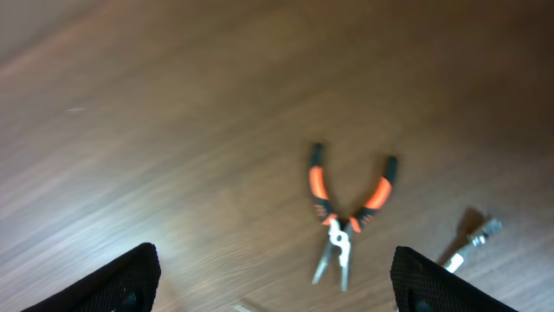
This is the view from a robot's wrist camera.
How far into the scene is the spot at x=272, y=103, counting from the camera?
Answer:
338 mm.
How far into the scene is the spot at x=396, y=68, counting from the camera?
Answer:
328 mm.
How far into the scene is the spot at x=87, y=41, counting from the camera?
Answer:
360 mm.
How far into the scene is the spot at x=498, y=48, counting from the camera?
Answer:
320 mm.
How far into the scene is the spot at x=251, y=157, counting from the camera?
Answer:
337 mm.
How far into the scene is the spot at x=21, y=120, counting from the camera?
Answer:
363 mm.
